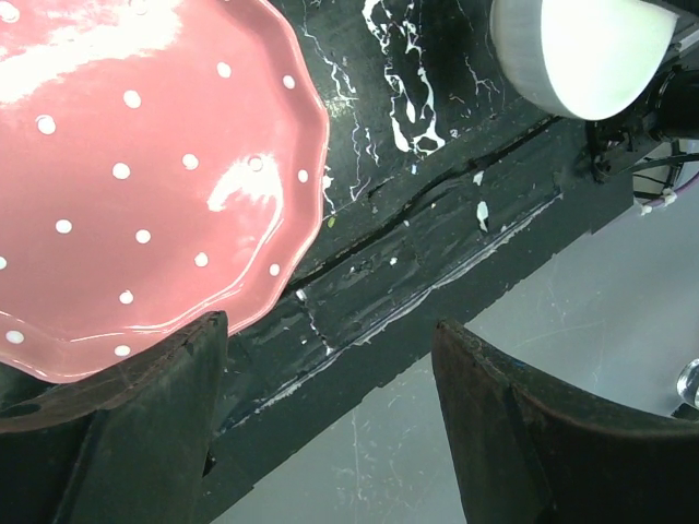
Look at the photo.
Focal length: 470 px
1. In the picture, does the pink plate near (103, 128) sit to the left or to the right of the jaws of the gripper?
Left
2. which direction should the gripper slide sideways so it gets farther from the white bowl near (582, 48)?
Left
3. For moving the white bowl near (582, 48) to the pink plate near (103, 128), state the direction in the image: up or down.
Down
